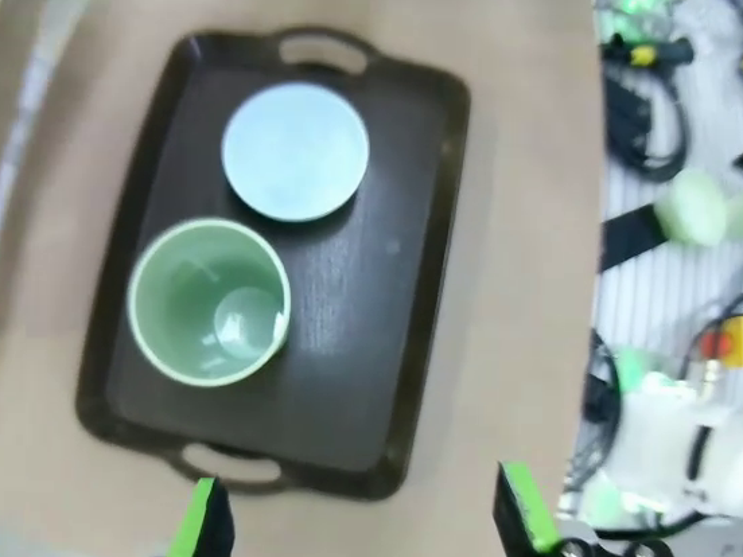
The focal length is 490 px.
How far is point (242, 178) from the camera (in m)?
0.367
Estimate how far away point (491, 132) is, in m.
0.434
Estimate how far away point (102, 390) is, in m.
0.403
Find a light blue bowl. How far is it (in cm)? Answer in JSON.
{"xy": [295, 141], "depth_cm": 37.0}
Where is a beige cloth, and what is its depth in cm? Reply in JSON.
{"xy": [417, 554], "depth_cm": 40.3}
